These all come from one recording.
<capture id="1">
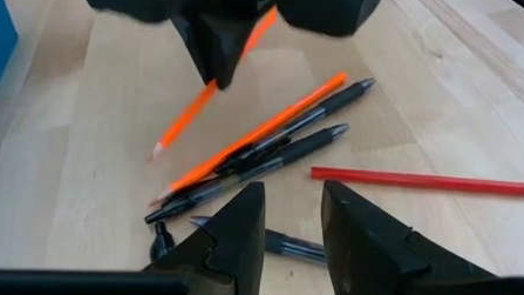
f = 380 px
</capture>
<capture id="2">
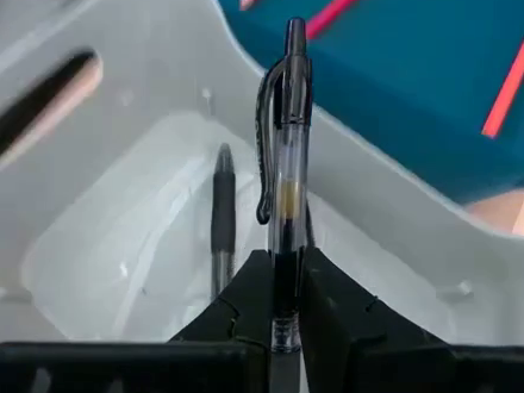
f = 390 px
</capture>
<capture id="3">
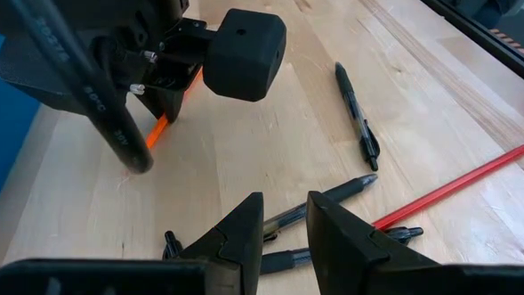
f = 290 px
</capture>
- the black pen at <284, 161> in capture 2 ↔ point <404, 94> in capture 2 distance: 67 millimeters.
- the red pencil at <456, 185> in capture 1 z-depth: 228 millimeters.
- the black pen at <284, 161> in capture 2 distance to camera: 98 millimeters.
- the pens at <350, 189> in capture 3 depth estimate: 204 millimeters.
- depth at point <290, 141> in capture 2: 98 millimeters.
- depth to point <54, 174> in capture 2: 161 millimeters.
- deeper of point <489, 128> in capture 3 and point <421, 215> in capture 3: Point <489, 128> in capture 3.
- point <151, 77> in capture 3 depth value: 170 millimeters.
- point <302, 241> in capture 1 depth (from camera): 205 millimeters.
